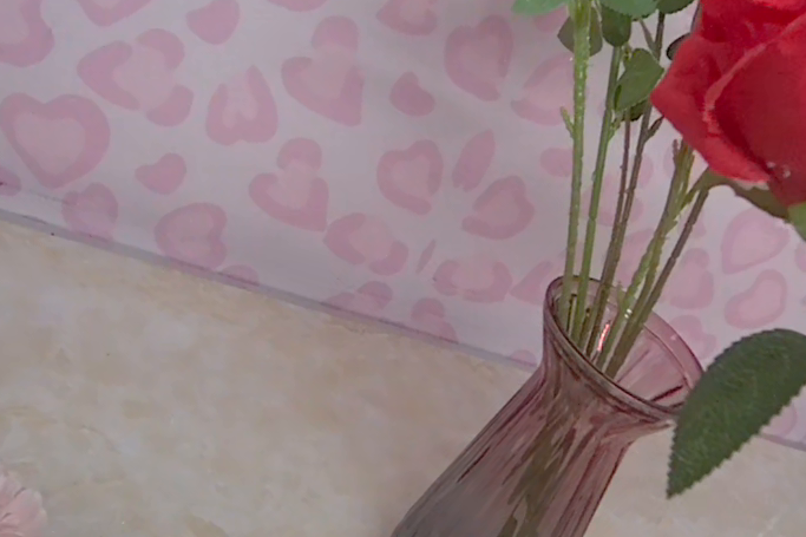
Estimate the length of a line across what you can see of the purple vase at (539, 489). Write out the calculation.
Physical size ≈ 7.7 cm
Edges: (468, 444), (591, 522)
Apparent size = √((591 − 468)² + (522 − 444)²) = 146 px
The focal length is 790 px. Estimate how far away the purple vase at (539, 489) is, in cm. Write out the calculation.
Distance from the camera = focal length × physical size / apparent size = 790 × 7.7 / 146 = 41.7 cm
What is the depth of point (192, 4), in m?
0.562
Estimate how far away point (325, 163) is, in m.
0.644
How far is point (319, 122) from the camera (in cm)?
62.5
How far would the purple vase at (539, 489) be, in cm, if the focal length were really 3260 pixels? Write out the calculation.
Distance from the camera = focal length × physical size / apparent size = 3260 × 7.7 / 146 = 171.9 cm
